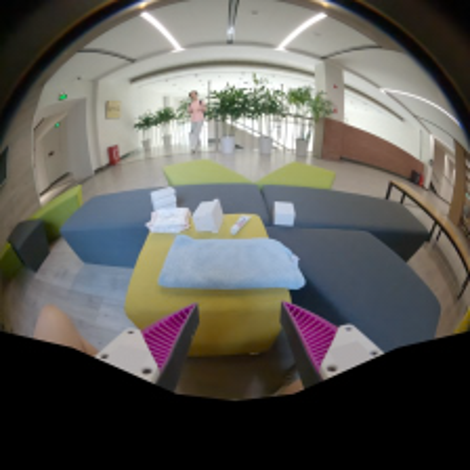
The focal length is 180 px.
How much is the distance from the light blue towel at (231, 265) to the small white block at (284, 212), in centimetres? 36.7
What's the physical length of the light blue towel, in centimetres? 35.6
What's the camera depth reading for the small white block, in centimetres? 71.9
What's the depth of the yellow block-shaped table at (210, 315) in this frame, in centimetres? 39.5
